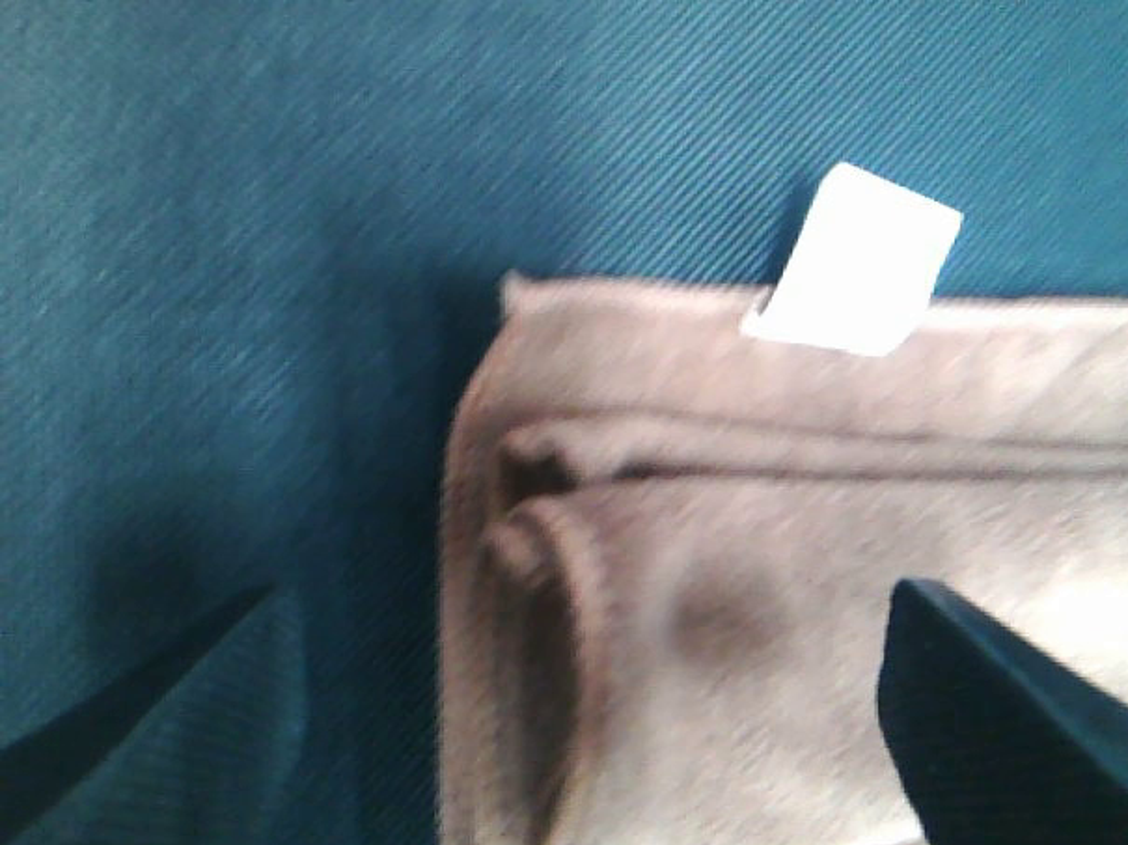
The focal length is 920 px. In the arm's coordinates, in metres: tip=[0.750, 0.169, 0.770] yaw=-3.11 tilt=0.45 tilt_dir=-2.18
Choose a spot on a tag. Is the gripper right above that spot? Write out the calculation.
Tag: at (851, 293)
Going straight down, the gripper lands at: (537, 601)
Offset right in the image ≈ 0.056 m
Offset up in the image ≈ 0.052 m
Image right, in the arm's axes = (cos(yaw), sin(yaw)) = (cos(-3.11), sin(-3.11)) = (-1.000, -0.032)
Image up, in the arm's axes = (-sin(yaw), cos(yaw)) = (0.032, -1.000)
Move = offset right * image right + offset up * image up = 0.056 * (-1.000, -0.032) + 0.052 * (0.032, -1.000) = (-0.054, -0.054) m
Target = tip + move = (0.750, 0.169) + (-0.054, -0.054) = (0.696, 0.115) m
Length of the move = sqrt((-0.054)^2 + (-0.054)^2) = 0.076 m
Lined up (within 0.02 m)? 0.076 >= 0.02, so no
